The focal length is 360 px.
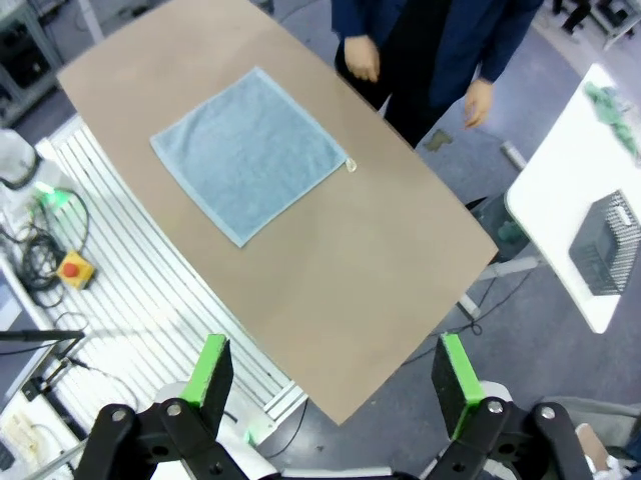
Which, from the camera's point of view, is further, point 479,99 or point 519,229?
point 519,229

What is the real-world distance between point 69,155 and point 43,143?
0.378 ft

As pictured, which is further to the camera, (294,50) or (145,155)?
(294,50)

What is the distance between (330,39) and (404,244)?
1.754 meters

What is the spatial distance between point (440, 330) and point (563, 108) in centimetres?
215.7

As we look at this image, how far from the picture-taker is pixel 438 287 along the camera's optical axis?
831 millimetres

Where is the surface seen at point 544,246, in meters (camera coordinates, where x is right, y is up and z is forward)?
(0.655, 0.005, 0.934)

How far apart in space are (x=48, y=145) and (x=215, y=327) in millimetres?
752

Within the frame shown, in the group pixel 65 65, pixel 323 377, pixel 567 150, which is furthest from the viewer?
pixel 65 65

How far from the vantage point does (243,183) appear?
2.602ft

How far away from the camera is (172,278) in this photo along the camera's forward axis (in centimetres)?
85.3

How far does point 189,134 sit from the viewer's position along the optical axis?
79.2cm

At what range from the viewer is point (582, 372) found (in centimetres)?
188.7

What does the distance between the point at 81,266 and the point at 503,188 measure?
2.146 metres

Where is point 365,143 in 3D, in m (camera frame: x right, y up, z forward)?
(0.106, 0.259, 0.872)

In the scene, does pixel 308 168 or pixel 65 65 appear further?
pixel 65 65

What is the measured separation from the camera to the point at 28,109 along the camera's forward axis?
1.593m

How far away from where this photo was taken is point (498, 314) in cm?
183.3

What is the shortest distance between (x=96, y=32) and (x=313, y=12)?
1367 millimetres

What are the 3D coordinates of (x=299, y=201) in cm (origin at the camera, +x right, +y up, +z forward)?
(-5.0, 10.5, 81.0)

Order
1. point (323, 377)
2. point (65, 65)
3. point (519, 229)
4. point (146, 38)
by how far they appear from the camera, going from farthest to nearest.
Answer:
point (65, 65) → point (519, 229) → point (146, 38) → point (323, 377)

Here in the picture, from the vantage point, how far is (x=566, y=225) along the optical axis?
0.969m

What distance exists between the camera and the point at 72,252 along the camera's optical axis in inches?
29.91
